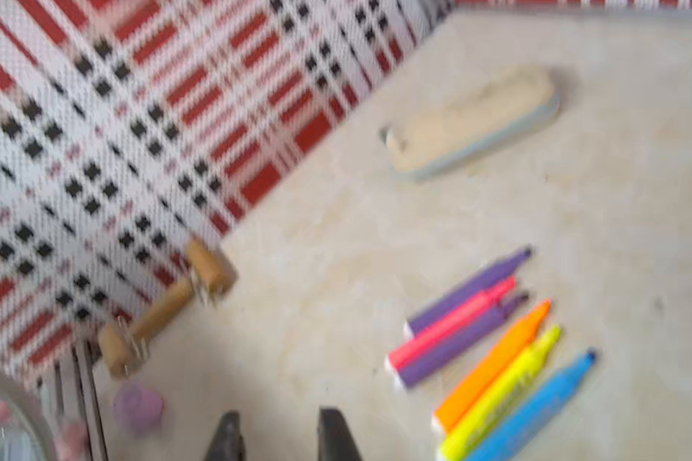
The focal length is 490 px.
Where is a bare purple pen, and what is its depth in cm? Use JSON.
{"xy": [501, 267], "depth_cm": 41.1}
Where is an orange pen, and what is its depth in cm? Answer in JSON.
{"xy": [521, 334], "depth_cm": 36.5}
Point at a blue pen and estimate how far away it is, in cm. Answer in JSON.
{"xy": [545, 401], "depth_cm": 32.7}
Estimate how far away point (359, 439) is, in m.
0.392
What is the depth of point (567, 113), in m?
0.499
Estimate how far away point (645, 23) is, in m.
0.527
